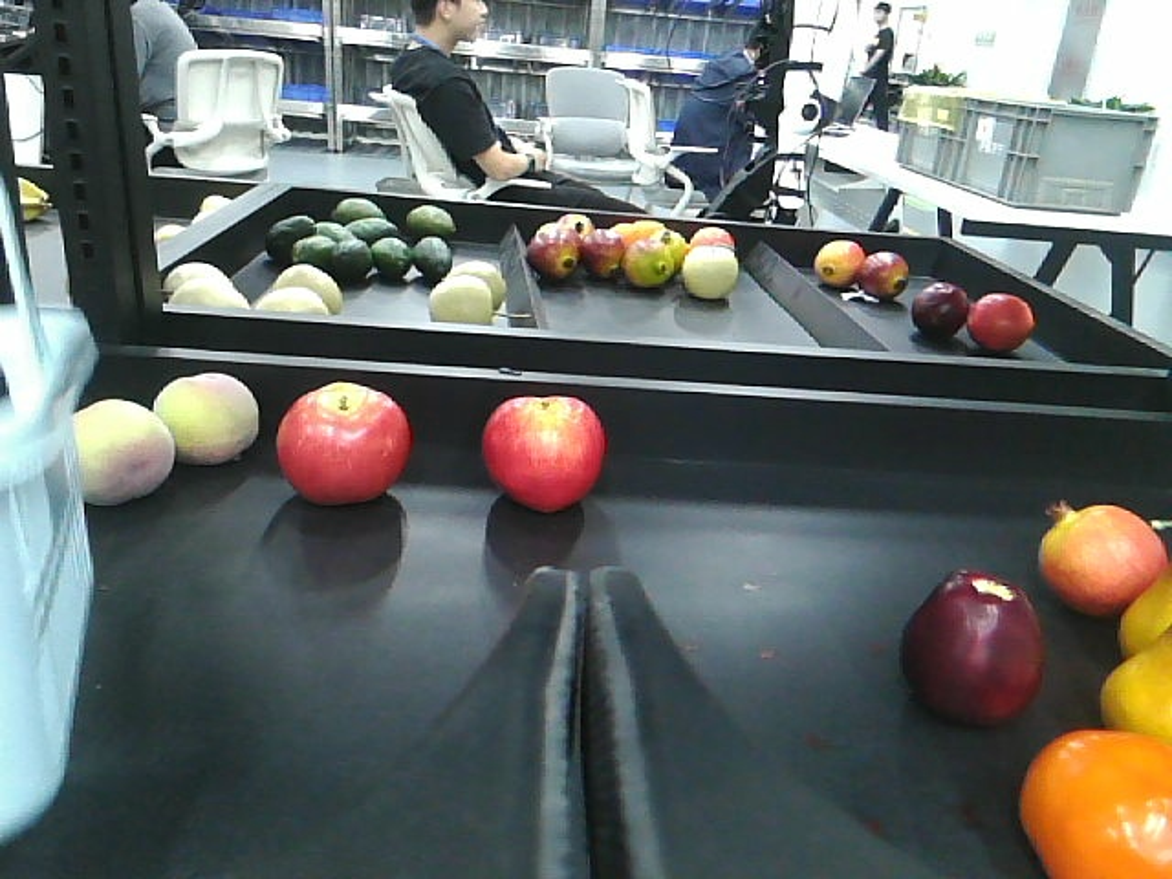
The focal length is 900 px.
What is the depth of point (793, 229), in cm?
162.0
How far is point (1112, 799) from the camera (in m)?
0.408
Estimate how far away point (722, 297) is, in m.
1.403
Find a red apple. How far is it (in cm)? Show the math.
Position in the image: (343, 438)
Opposite edges: (277, 444), (411, 444)
Apparent size = 411 - 277 = 134 px
True size ≈ 10.0 cm
Depth = focal length × true size / apparent size = 900 × 10.0 / 134 = 67.2 cm
